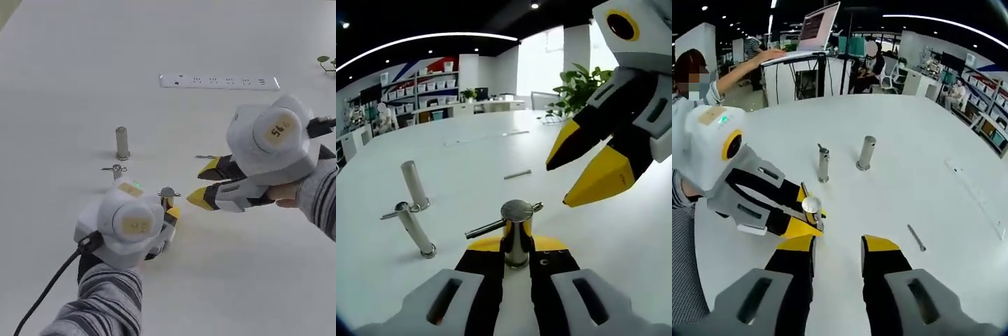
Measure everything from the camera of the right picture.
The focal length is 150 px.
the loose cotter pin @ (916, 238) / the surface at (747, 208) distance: 23 centimeters
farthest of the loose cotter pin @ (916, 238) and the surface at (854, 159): The surface at (854, 159)
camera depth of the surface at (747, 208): 12 centimeters
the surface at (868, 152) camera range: 24 centimeters
